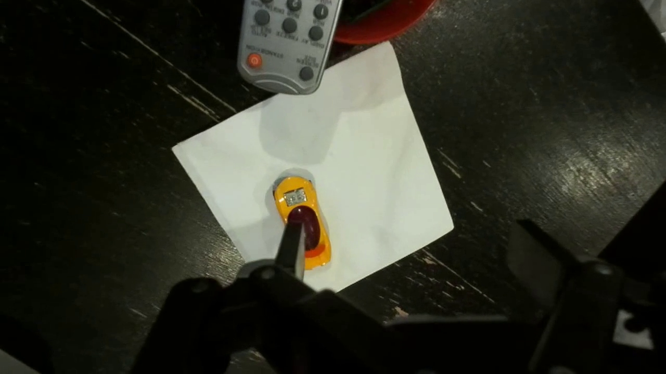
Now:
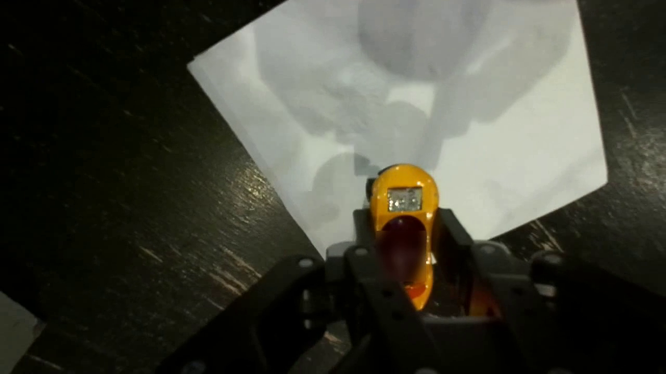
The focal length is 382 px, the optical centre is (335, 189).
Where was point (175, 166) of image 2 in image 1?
[150, 244]
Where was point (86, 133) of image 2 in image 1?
[87, 231]
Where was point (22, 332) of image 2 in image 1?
out of view
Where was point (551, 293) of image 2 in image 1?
on the gripper
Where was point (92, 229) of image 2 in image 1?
[92, 300]
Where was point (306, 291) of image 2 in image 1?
on the gripper
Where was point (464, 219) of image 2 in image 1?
[361, 250]
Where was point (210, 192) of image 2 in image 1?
[177, 259]
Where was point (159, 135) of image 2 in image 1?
[138, 225]
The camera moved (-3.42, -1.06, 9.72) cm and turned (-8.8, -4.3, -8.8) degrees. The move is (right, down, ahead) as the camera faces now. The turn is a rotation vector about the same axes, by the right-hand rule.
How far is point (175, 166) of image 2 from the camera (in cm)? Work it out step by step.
Match in image 1: (150, 244)
Lens distortion: small
Without the rotation = (150, 244) rotated by (8.8, 4.3, 8.8) degrees = (183, 159)
Shift in x = 183 - 175 = 8 px, too small to triangulate
Depth ≈ 19.1 cm
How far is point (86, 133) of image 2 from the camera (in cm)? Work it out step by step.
Match in image 1: (87, 231)
Lens distortion: small
Without the rotation = (87, 231) rotated by (8.8, 4.3, 8.8) degrees = (126, 137)
Shift in x = 126 - 86 = 40 px
Pixels from centre = 126 - 335 = -209 px
Depth = (focal length × move right - pixels from centre × move ahead) / shift = (382 × (-3.42) - (-209) × 9.72) / 40 = (-1306.44 - (-2031.48)) / 40 = 725.04 / 40 = 18.1 cm
